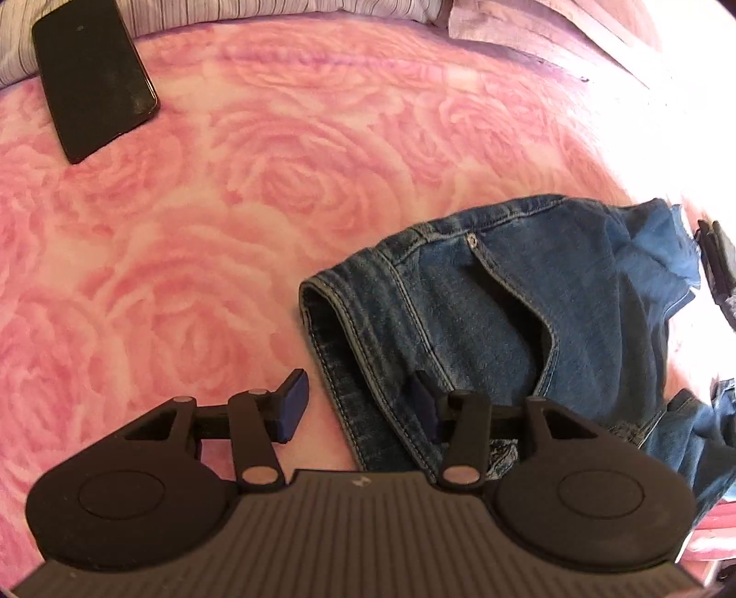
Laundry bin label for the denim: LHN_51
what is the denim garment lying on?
The denim garment is lying on a pink fabric with a rose pattern.

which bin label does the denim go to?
The denim goes to the bin labelled LHN_51.

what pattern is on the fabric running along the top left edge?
thin dark stripes

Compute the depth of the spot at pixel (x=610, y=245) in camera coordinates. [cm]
Roughly 24.8 centimeters from the viewpoint.

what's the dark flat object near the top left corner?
It's a black smartphone.

